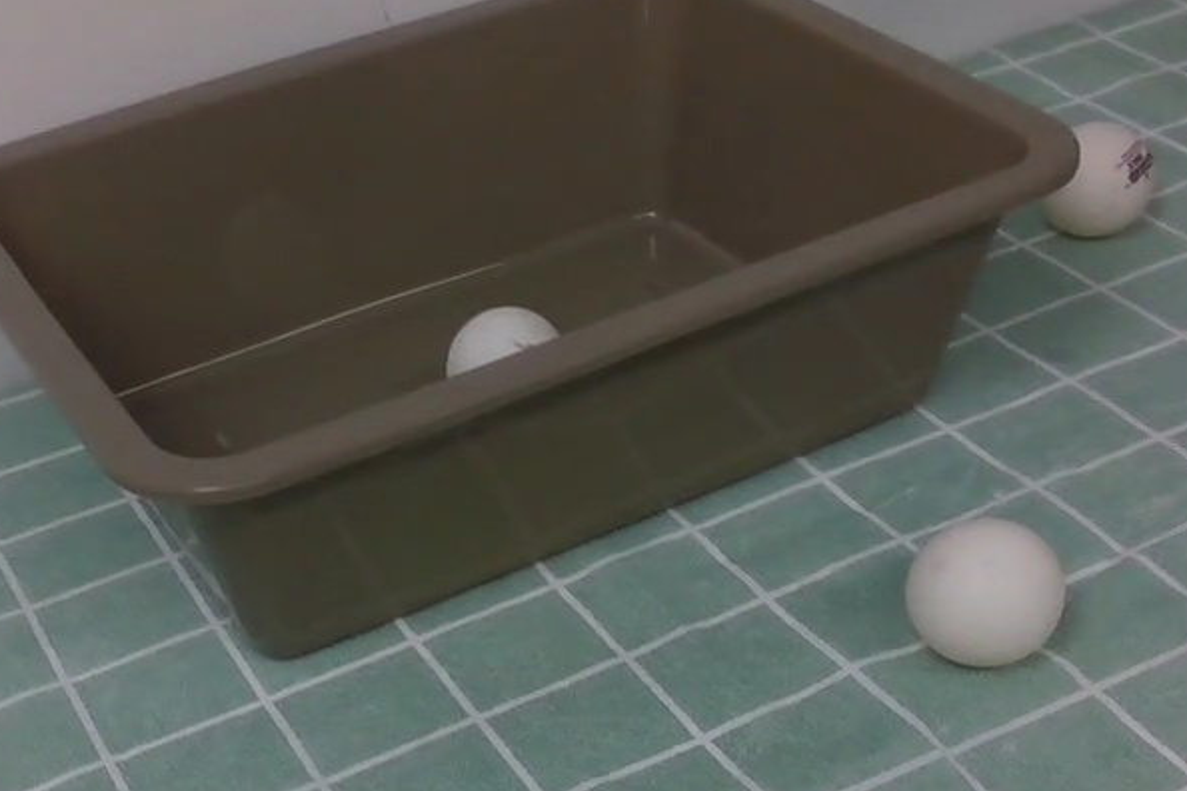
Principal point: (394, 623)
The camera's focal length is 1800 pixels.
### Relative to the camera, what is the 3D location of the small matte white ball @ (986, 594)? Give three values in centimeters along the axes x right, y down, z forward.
15.5, -0.8, 47.5

